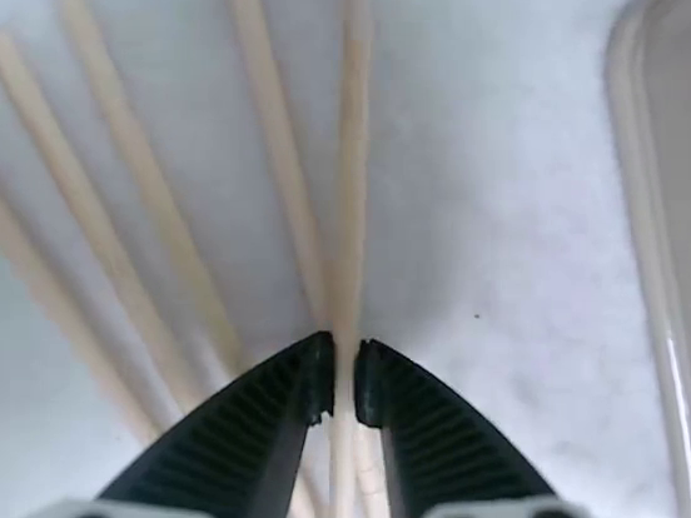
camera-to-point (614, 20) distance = 12.4 centimetres
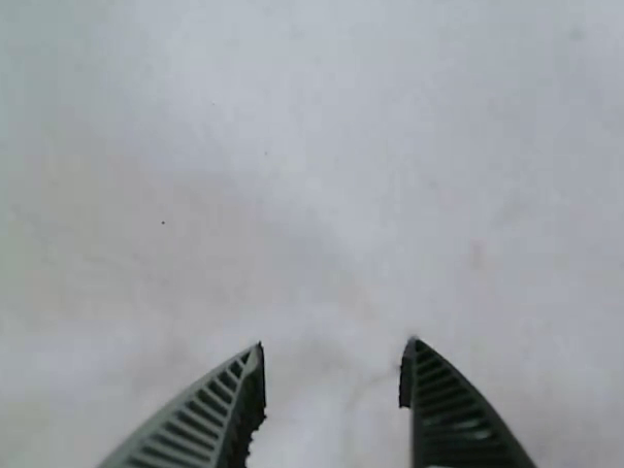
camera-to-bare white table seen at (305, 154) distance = 14.2 centimetres
